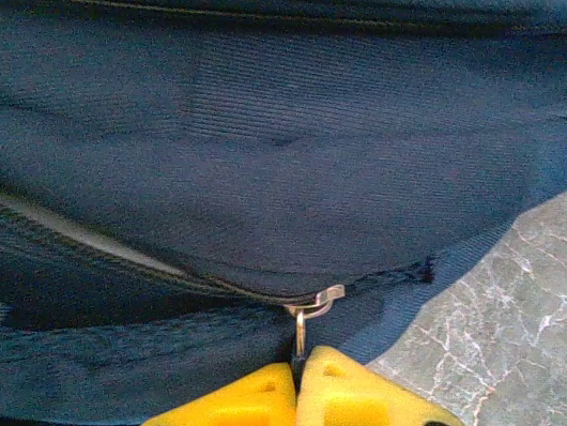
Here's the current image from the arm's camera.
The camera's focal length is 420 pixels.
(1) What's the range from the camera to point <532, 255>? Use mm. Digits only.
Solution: 166
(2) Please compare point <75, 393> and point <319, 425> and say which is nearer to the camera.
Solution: point <319, 425>
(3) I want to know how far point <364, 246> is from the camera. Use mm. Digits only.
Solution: 82
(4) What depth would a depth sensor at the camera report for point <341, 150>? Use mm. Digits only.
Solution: 85
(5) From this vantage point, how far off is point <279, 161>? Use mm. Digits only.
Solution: 83
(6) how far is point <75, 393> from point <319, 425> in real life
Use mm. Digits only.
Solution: 60
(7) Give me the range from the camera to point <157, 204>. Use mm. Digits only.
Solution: 79
